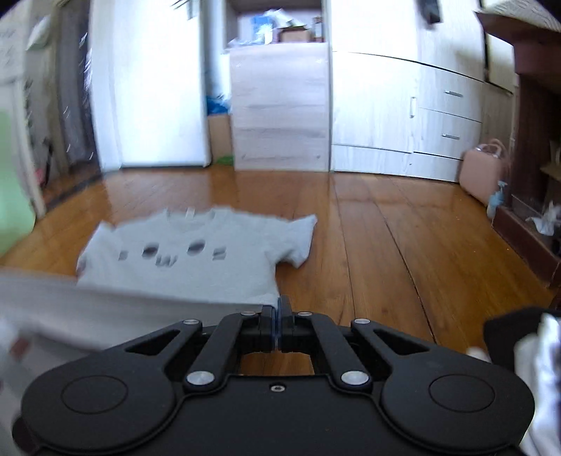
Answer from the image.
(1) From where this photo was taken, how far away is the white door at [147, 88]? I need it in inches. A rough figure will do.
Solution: 48 inches.
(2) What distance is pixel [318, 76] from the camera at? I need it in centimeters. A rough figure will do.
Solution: 102 centimeters.
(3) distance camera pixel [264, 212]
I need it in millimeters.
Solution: 692 millimeters.
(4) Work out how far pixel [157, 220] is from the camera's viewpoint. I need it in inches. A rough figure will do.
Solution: 26 inches.
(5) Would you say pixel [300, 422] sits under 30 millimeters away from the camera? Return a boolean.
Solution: False
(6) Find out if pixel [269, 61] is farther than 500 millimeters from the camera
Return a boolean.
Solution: True
